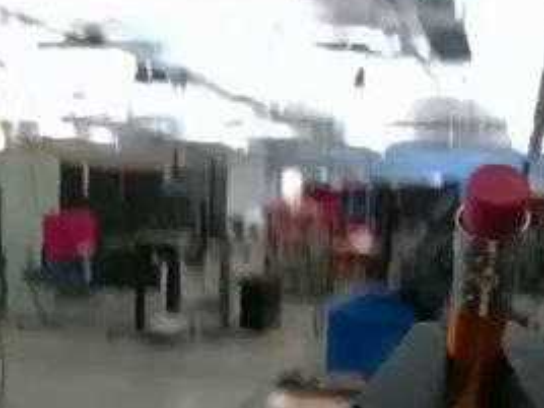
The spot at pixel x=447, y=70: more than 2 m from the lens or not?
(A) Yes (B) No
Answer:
(A) Yes
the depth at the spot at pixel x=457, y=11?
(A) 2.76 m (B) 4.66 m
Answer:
(B) 4.66 m
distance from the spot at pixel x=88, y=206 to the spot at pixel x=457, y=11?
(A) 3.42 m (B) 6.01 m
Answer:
(A) 3.42 m
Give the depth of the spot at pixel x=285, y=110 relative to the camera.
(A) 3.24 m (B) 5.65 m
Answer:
(B) 5.65 m
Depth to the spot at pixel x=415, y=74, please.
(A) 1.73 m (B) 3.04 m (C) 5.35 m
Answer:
(C) 5.35 m
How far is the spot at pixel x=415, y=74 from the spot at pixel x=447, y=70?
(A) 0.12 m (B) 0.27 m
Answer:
(B) 0.27 m
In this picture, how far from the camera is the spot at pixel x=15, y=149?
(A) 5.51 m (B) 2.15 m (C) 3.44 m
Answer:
(A) 5.51 m
